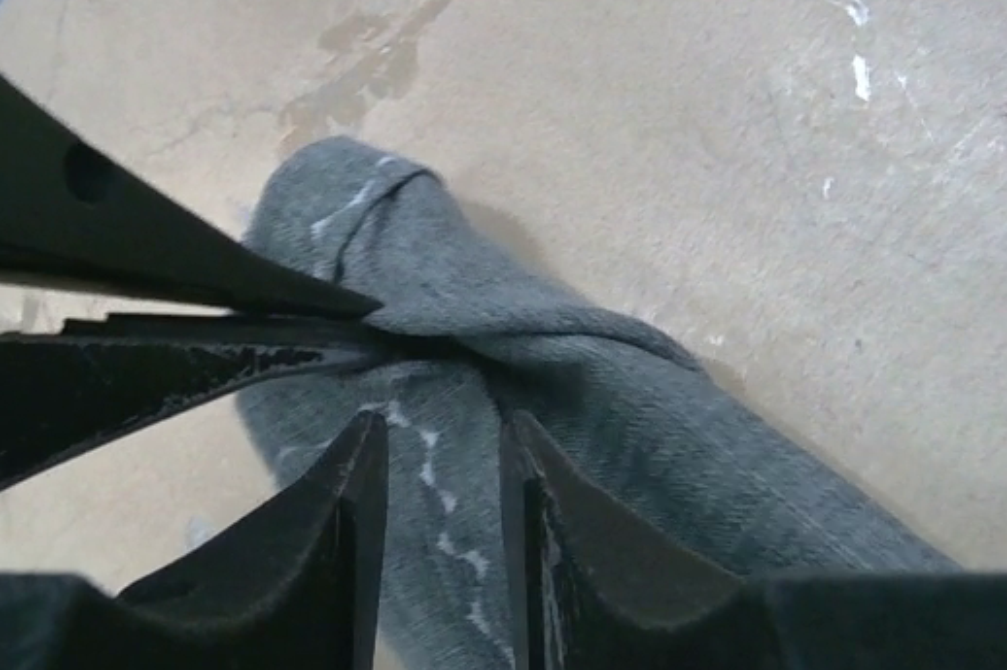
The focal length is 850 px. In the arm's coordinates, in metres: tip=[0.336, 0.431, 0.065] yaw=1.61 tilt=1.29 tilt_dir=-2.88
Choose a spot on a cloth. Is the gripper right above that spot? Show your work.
Cloth: at (358, 220)
Where the gripper would land: (442, 428)
Offset right in the image ≈ -0.029 m
Offset up in the image ≈ 0.052 m
Image right, in the arm's axes = (cos(yaw), sin(yaw)) = (cos(1.61), sin(1.61)) = (-0.039, 0.999)
Image up, in the arm's axes = (-sin(yaw), cos(yaw)) = (-0.999, -0.039)
Move = offset right * image right + offset up * image up = -0.029 * (-0.039, 0.999) + 0.052 * (-0.999, -0.039) = (-0.051, -0.031) m
Goal = tip + move = (0.336, 0.431) + (-0.051, -0.031) = (0.285, 0.400) m
Distance to move = sqrt((-0.051)^2 + (-0.031)^2) = 0.060 m
Lined up (within 0.02 m)? 0.060 >= 0.02, so no
